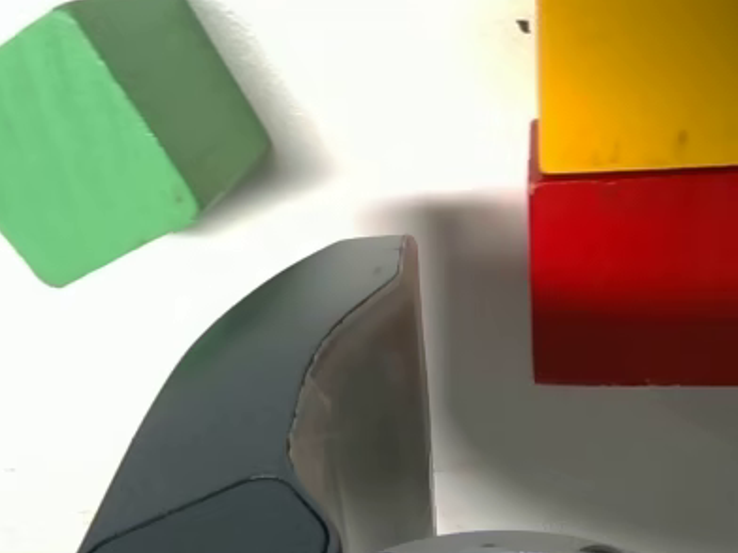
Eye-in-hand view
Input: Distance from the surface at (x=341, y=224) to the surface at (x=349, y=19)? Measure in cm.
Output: Roughly 4.5 centimetres in a straight line.
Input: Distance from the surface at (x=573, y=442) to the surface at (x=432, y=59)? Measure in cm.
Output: Roughly 10.3 centimetres in a straight line.
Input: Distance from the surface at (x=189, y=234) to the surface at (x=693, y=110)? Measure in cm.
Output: Roughly 11.8 centimetres in a straight line.
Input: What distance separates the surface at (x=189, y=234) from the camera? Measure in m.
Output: The camera is 0.181 metres from the surface at (x=189, y=234).
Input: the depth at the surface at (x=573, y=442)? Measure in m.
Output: 0.187 metres from the camera.
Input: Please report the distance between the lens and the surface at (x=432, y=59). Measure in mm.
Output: It's roughly 150 millimetres from the lens.
